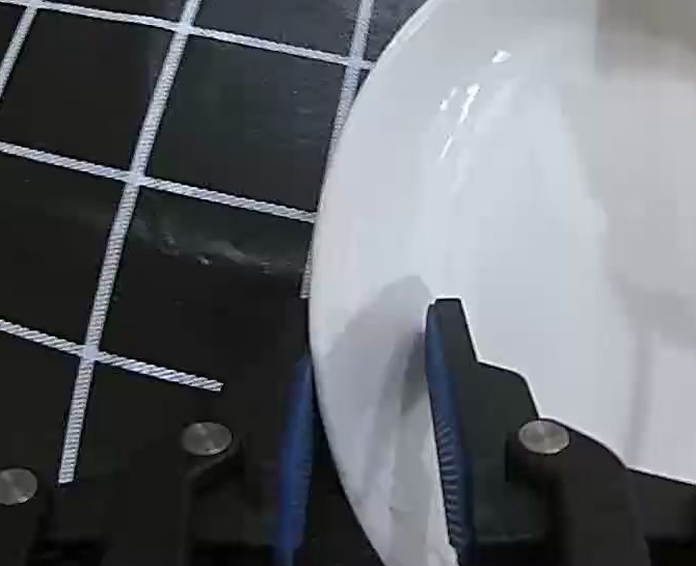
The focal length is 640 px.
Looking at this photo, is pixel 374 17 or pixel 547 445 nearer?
pixel 547 445

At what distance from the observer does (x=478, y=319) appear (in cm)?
13.0

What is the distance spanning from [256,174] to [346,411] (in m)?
0.08

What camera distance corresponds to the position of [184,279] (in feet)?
0.50

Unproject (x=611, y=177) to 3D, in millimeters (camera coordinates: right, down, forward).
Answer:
(63, -24, 143)

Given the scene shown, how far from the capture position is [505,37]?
0.426ft

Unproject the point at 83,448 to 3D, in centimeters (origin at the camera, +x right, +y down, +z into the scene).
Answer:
(-6.2, 4.2, 14.1)

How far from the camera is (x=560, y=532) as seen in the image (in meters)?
0.07

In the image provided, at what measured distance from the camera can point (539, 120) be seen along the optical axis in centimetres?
13.8

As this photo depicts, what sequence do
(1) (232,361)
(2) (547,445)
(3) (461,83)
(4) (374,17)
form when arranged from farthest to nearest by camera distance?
(4) (374,17)
(1) (232,361)
(3) (461,83)
(2) (547,445)

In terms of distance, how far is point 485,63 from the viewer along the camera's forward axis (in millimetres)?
130

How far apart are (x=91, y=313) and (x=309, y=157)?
0.07 metres

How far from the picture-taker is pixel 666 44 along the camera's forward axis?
0.465 feet

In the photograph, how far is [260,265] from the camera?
0.15 meters

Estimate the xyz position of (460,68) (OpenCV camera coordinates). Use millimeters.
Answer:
(24, -44, 126)

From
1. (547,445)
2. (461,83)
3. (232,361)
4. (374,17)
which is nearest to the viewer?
(547,445)

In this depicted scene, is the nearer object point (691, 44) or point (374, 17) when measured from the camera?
point (691, 44)

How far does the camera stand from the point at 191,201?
15.5 cm

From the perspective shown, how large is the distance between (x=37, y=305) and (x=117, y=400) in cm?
3.1

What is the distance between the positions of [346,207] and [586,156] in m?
0.07

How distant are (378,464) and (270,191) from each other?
79 millimetres

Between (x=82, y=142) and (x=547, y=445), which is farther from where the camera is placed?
(x=82, y=142)

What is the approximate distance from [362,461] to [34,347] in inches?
3.50
